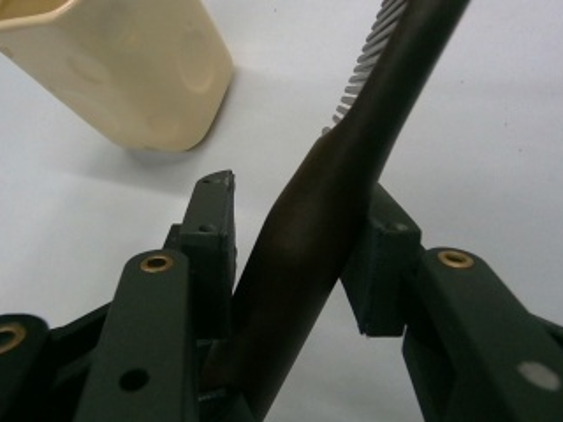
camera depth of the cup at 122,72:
17.8 centimetres
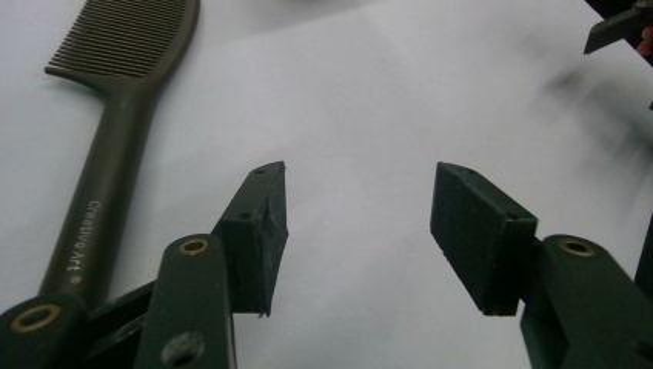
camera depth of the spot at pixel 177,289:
5.8 centimetres
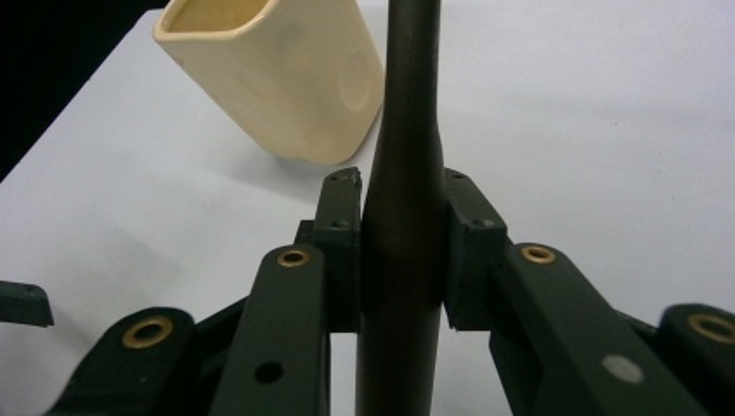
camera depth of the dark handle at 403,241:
8.2 centimetres
